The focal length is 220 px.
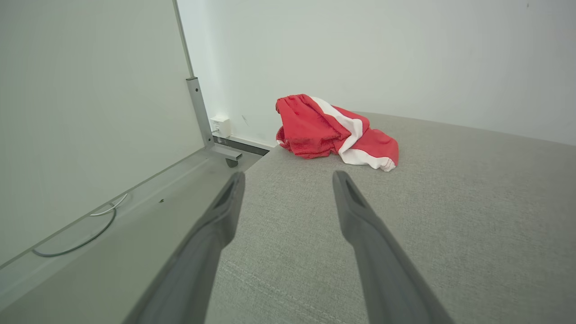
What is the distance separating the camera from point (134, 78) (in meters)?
0.689

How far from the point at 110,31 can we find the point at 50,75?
0.665 ft

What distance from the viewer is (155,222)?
77.6cm

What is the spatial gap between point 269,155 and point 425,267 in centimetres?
29.0

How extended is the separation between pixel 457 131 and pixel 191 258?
0.517 metres

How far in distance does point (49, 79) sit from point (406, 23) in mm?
930

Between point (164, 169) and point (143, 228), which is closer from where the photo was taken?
point (143, 228)

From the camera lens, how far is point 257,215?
290 millimetres

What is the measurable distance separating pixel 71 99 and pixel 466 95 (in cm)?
106.5

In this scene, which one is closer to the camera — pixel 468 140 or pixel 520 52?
pixel 468 140

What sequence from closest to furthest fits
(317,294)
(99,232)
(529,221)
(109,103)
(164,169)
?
(317,294) → (529,221) → (109,103) → (99,232) → (164,169)

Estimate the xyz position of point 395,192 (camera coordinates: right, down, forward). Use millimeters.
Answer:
(142, 28, 288)

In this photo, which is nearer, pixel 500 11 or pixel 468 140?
pixel 468 140

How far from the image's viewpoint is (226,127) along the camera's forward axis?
1057mm

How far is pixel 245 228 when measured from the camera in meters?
0.275

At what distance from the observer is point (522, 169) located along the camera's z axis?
300mm

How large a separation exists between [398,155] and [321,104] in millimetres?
156

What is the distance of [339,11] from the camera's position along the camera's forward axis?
2.062 ft

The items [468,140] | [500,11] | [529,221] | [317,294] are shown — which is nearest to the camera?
[317,294]

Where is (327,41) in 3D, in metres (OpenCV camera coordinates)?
(0.124, -0.411, 0.680)

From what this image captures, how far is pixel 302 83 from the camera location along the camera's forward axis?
2.573 ft

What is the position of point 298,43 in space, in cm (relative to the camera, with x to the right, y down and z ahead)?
(3.4, -43.0, 72.8)

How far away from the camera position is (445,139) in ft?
1.278
